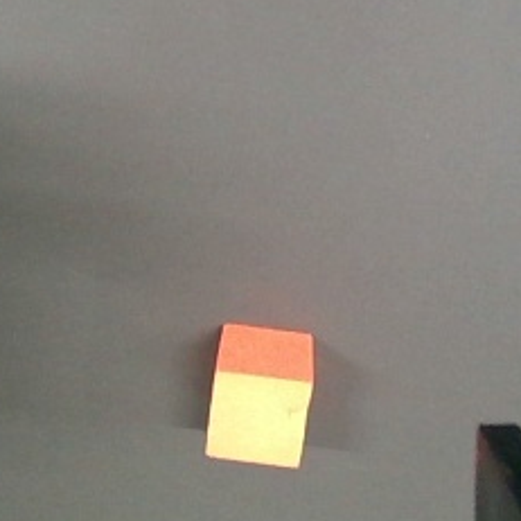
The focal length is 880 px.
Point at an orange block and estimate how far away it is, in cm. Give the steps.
Location: (267, 364)
Edge pixels: (252, 463), (271, 329)
Span in the image = sqrt((271 - 252)**2 + (463 - 329)**2) = 135 px
Actual span ~ 8.4 cm
Depth = focal length * actual span / span in the image = 880 * 8.4 / 135 = 54.8 cm
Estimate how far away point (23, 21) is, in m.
0.532
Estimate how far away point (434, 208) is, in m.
0.556
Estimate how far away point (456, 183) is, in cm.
55.0
